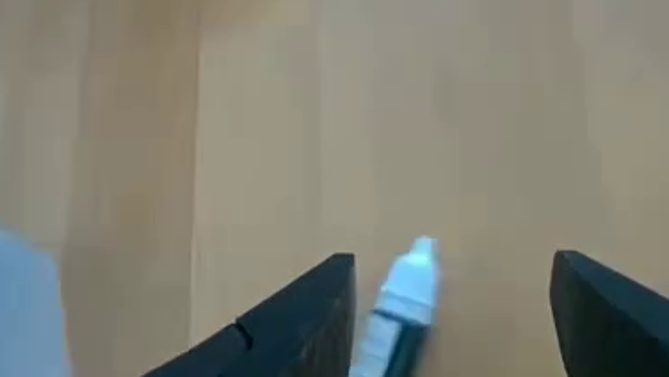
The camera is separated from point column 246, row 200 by 214 mm.
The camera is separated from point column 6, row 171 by 245 mm.
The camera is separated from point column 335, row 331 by 74 mm.
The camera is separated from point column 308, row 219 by 205 mm.
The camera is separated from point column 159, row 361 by 205 mm.
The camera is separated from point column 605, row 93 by 189 mm.
